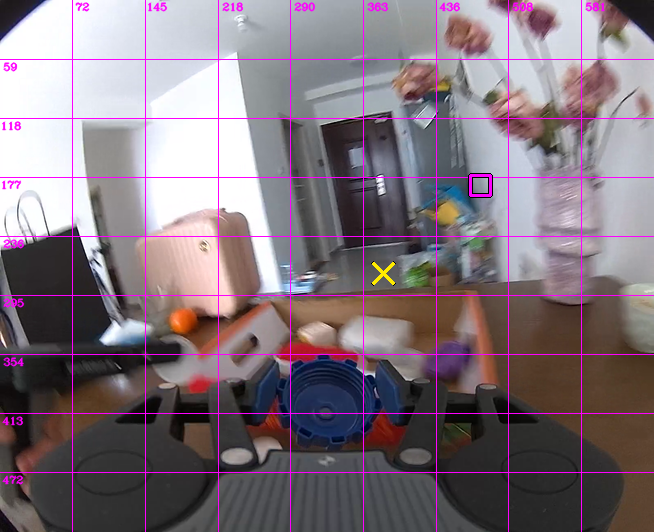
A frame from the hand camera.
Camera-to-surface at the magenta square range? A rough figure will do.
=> approximately 2.1 meters
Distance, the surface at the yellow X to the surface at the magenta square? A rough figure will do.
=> approximately 1.6 meters
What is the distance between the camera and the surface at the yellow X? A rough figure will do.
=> approximately 3.5 meters
